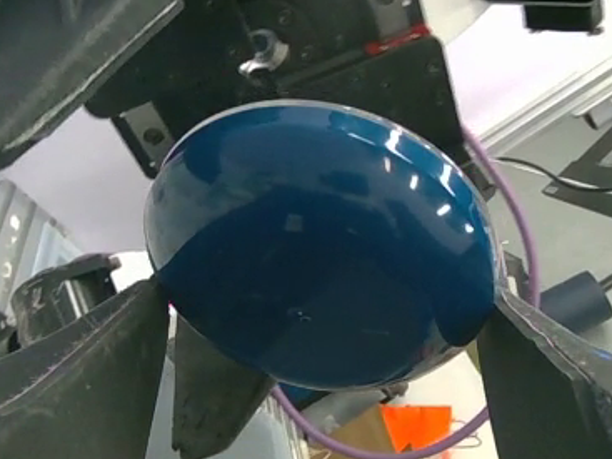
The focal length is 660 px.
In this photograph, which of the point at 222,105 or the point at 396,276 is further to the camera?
the point at 222,105

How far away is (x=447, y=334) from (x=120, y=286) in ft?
1.269

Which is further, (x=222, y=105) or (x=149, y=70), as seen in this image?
(x=222, y=105)

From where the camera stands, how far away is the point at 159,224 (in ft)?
0.407

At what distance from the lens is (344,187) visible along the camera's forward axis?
0.108 meters

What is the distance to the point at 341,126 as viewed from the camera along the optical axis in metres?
0.109

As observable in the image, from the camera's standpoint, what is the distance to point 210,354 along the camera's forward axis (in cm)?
17.2

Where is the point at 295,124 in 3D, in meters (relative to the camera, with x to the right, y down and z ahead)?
(-0.002, -0.018, 0.109)

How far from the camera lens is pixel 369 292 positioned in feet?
0.382

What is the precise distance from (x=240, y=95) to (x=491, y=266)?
10.5 centimetres

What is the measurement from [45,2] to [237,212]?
6.1 centimetres

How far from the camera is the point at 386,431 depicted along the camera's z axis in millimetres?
2358

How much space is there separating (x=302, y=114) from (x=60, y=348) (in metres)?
0.054

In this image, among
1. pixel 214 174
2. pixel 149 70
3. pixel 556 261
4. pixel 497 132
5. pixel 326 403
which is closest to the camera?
pixel 214 174

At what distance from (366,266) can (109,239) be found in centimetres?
71.5

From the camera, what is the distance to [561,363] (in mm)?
96

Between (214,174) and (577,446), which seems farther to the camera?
(214,174)

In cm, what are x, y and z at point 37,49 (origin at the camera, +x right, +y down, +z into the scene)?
(-4.7, -3.1, 11.4)

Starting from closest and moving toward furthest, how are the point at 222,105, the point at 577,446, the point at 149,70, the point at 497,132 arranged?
the point at 577,446
the point at 149,70
the point at 222,105
the point at 497,132

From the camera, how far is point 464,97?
764 millimetres

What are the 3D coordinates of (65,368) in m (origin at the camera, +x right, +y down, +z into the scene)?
(-0.034, 0.020, 0.094)

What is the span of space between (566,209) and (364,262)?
3.501 metres

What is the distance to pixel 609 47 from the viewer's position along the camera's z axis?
29.76 inches
